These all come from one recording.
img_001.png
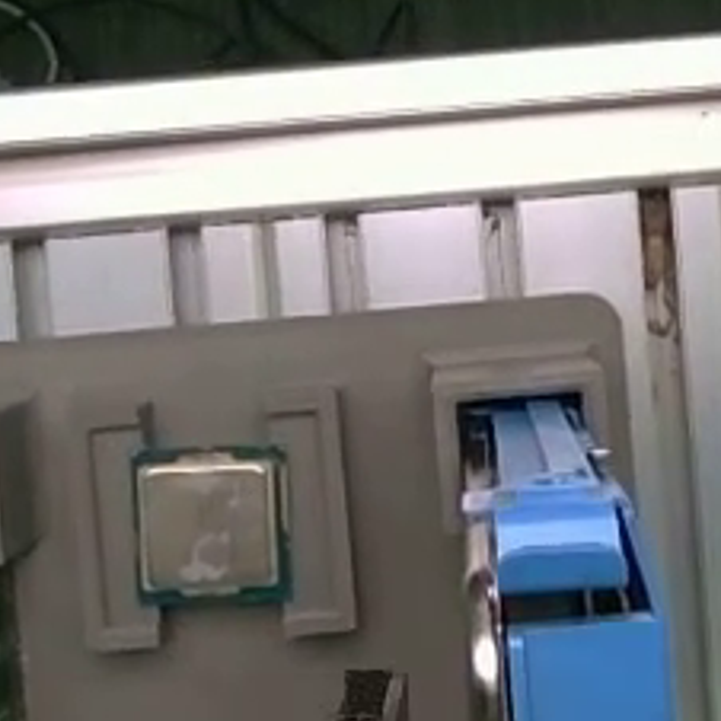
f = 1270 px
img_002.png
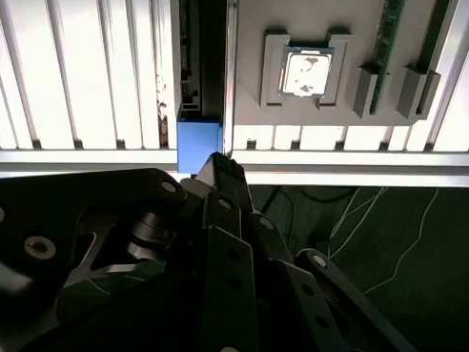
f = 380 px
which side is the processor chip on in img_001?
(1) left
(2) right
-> 1
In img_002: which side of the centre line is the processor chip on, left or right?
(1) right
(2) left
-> 1
